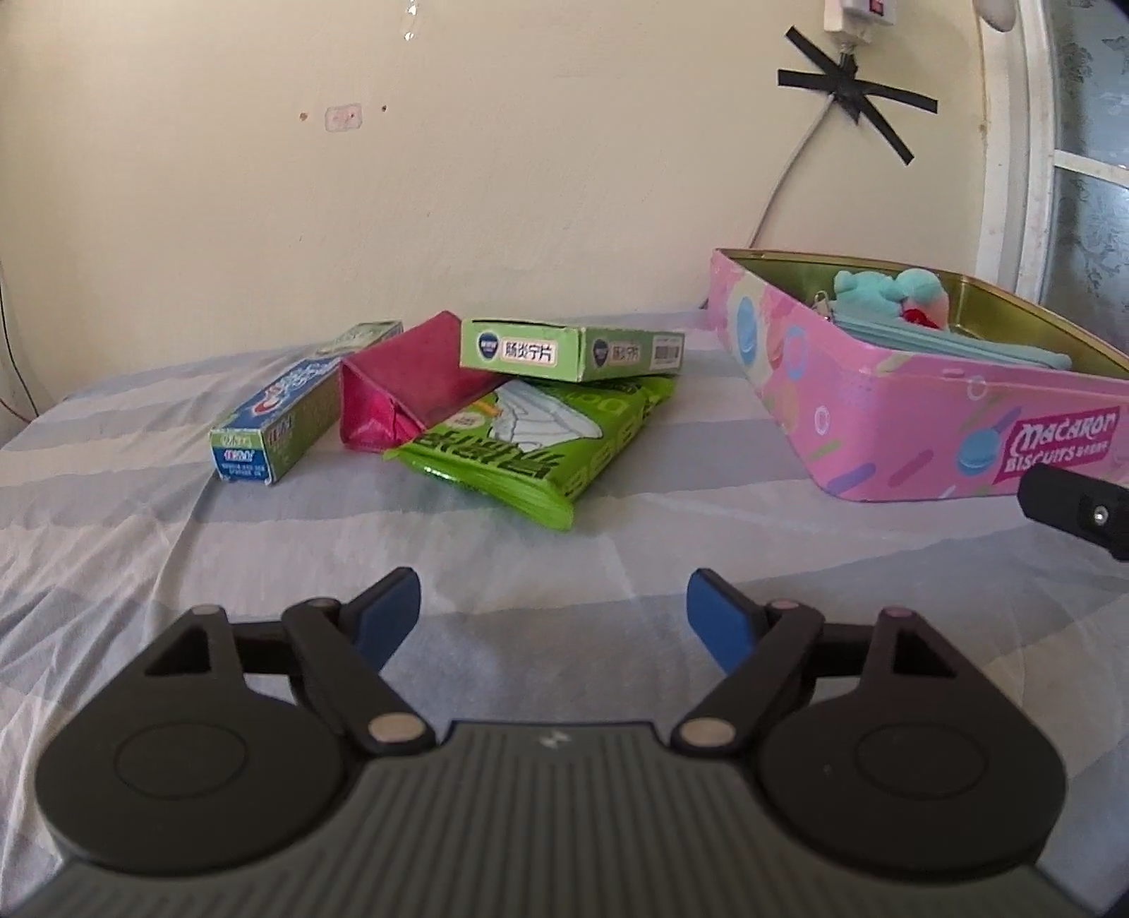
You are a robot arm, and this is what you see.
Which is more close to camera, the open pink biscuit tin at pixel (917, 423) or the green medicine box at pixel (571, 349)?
the open pink biscuit tin
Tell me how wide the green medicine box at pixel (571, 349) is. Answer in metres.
0.025m
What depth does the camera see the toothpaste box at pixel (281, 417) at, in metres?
0.232m
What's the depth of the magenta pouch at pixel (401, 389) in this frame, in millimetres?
237mm
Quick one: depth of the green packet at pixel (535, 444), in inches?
8.1in
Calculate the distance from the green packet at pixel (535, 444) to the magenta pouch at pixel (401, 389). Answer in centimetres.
7.5cm
